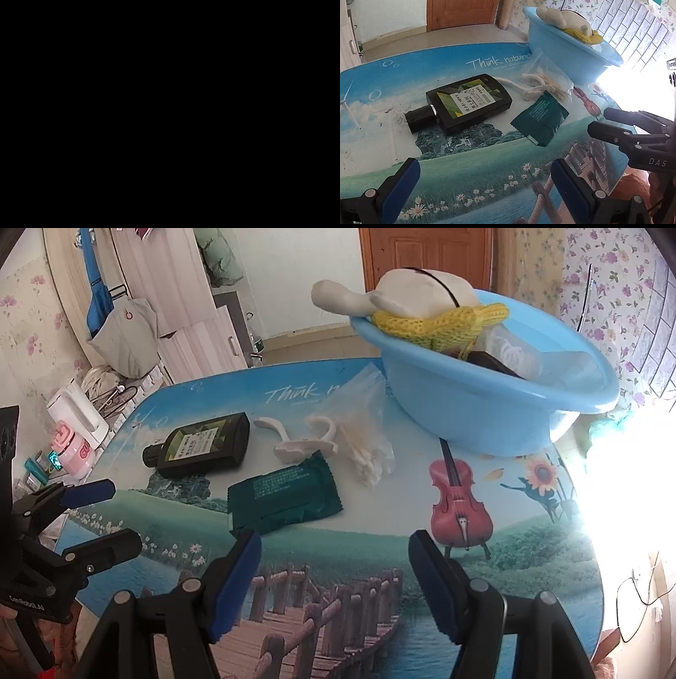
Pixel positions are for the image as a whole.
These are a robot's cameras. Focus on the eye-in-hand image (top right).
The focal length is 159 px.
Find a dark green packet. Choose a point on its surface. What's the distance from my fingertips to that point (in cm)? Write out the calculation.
Where the fingertips would meet: at (484, 155), depth: about 13.1 cm
Dark green packet: at (541, 119), depth: about 19.2 cm
Forward = object depth - fingertip depth = 19.2 - 13.1 = 6.1 cm
Right of the fingertips: about 7.1 cm
Down from the fingertips: about -2.8 cm
Total distance = sqrt(forward^2 + right^2 + down^2) = sqrt(6.1^2 + 7.1^2 + (-2.8)^2) = 9.8 cm
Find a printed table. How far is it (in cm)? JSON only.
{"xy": [458, 186], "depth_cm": 13.4}
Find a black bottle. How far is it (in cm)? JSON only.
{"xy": [469, 103], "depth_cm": 17.1}
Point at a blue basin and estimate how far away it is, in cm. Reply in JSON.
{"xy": [569, 55], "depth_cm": 23.0}
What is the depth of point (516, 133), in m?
0.18
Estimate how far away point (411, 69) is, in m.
0.23
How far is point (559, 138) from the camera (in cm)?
18.7
